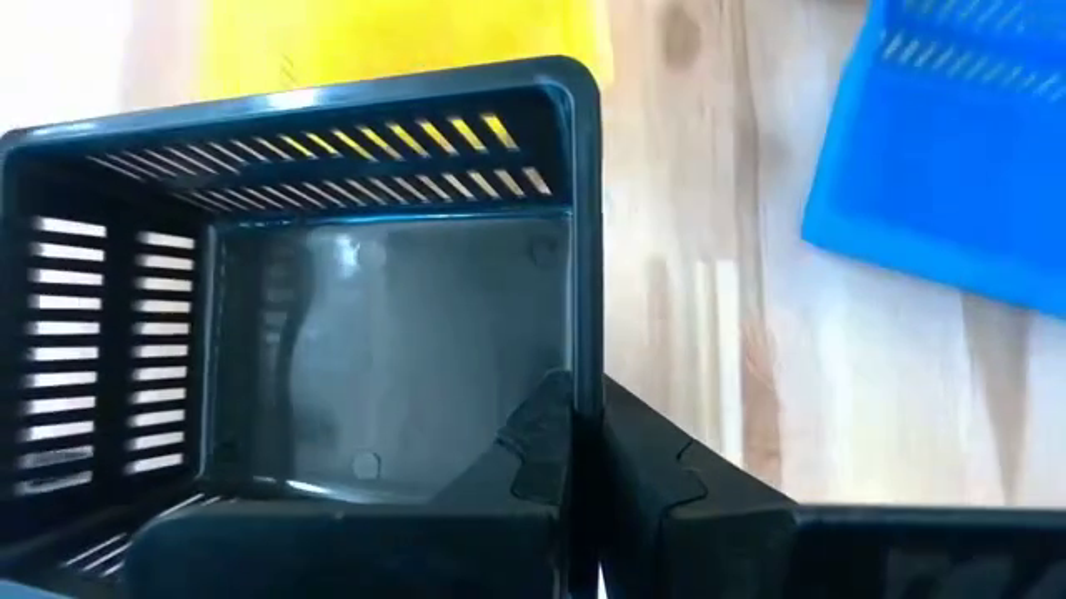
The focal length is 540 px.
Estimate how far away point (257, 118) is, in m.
0.11
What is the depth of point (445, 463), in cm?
15.5
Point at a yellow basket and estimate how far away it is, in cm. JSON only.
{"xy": [283, 44], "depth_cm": 27.2}
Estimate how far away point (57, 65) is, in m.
0.28
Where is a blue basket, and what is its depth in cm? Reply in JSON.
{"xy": [938, 202], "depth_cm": 24.1}
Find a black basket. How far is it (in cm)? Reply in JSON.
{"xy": [302, 268], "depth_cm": 17.1}
